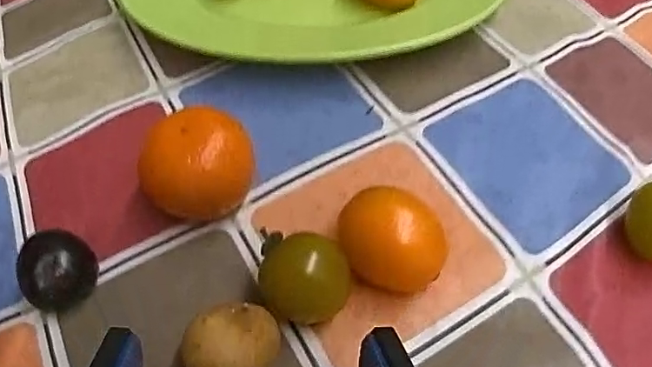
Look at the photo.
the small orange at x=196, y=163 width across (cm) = 3.8
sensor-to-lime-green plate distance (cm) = 24.9
